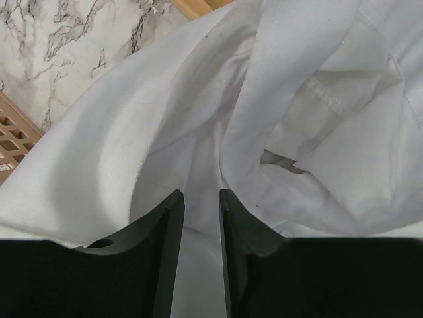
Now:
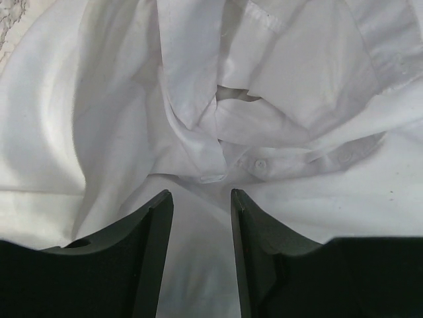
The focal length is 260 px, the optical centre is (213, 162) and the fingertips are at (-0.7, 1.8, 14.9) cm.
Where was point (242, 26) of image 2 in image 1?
[302, 98]
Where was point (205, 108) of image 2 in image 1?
[249, 171]
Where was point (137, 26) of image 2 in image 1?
[218, 82]
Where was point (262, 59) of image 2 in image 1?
[317, 136]
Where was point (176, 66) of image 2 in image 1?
[241, 127]
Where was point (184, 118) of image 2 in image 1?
[228, 177]
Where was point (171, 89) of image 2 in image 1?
[226, 147]
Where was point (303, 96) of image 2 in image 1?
[358, 184]
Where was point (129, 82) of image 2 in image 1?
[190, 132]
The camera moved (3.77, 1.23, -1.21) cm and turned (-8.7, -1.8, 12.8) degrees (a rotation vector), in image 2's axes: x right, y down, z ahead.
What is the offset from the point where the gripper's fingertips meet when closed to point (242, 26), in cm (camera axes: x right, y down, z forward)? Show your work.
In image 1: (302, 98)
Lens distortion: small
Corrected for the turn = (302, 98) rotated by (8.7, 1.8, -12.8) degrees = (294, 33)
Shift in x = 294 - 242 = 52 px
Pixels from centre = 294 - 213 = 81 px
Depth = (focal length * move right - pixels from centre * move ahead) / shift = (260 * 3.77 - 81 * (-1.21)) / 52 = (980.2 - (-98.01)) / 52 = 1078.21 / 52 = 20.7 cm
Right of the camera = (x - centre x) * depth / focal length = (242 - 213) * 20.7 / 260 = 2.3 cm
Down from the camera = (y - centre y) * depth / focal length = (26 - 162) * 20.7 / 260 = -10.8 cm
From the fingertips = (right, down, depth) - fingertips = (2.3, -10.8, 20.7) - (-0.7, 1.8, 14.9) = (3.0, -12.6, 5.8) cm
Between the fingers? no
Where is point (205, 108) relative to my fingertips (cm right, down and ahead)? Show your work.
In image 1: (249, 171)
Lens distortion: small
Corrected for the turn = (249, 171) rotated by (8.7, 1.8, -12.8) degrees = (254, 122)
Shift in x = 254 - 205 = 49 px
Pixels from centre = 254 - 213 = 41 px
Depth = (focal length * move right - pixels from centre * move ahead) / shift = (260 * 3.77 - 41 * (-1.21)) / 49 = (980.2 - (-49.61)) / 49 = 1029.81 / 49 = 21.0 cm
Right of the camera = (x - centre x) * depth / focal length = (205 - 213) * 21.0 / 260 = -0.6 cm
Down from the camera = (y - centre y) * depth / focal length = (108 - 162) * 21.0 / 260 = -4.4 cm
From the fingertips = (right, down, depth) - fingertips = (-0.6, -4.4, 21.0) - (-0.7, 1.8, 14.9) = (0.1, -6.2, 6.1) cm
Between the fingers? no
